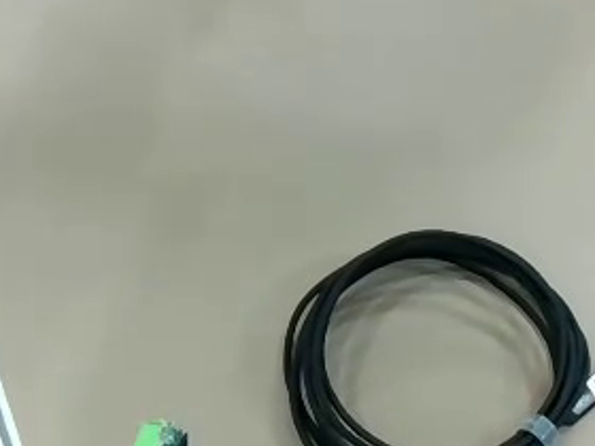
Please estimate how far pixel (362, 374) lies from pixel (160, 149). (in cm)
19.0 cm.

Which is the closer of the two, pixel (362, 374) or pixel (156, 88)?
Pixel (362, 374).

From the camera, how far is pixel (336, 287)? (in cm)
39.4 cm.

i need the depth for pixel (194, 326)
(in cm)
40.9 cm.

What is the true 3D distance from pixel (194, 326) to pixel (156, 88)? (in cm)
17.6 cm.

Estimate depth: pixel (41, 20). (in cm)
54.2 cm.

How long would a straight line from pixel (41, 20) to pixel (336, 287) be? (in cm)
31.9 cm.

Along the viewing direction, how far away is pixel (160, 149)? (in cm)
47.3 cm.

